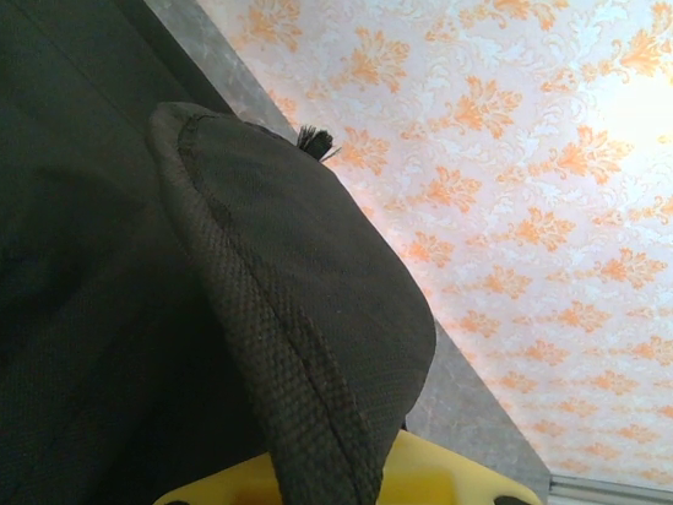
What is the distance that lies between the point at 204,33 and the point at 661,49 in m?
0.329

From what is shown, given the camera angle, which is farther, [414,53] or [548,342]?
[548,342]

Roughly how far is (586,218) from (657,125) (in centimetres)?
10.4

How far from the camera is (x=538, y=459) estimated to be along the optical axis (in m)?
0.810

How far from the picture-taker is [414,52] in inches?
14.84

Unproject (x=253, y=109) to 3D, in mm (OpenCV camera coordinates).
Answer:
(-72, -122, 417)

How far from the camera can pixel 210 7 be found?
40.0cm

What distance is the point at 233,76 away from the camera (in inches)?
15.94

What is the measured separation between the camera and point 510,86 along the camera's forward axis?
37.1 cm

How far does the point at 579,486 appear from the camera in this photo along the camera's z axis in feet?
2.804

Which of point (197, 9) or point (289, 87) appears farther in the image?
point (289, 87)

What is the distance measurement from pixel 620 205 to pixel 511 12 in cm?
19.3

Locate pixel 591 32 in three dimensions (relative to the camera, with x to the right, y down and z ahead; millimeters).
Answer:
(170, -147, 324)

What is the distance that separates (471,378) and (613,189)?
342mm

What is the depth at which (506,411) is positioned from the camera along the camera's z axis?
73.8 centimetres

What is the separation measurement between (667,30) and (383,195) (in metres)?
0.266

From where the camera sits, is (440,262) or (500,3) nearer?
(500,3)

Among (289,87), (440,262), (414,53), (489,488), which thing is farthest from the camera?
(440,262)

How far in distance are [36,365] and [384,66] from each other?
1.092ft

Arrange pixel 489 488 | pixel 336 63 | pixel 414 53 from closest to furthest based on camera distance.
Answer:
1. pixel 489 488
2. pixel 414 53
3. pixel 336 63

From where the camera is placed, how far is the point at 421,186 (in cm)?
47.6

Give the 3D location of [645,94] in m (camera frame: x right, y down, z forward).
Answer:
(0.218, -0.111, 0.340)

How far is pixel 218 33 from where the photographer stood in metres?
0.398
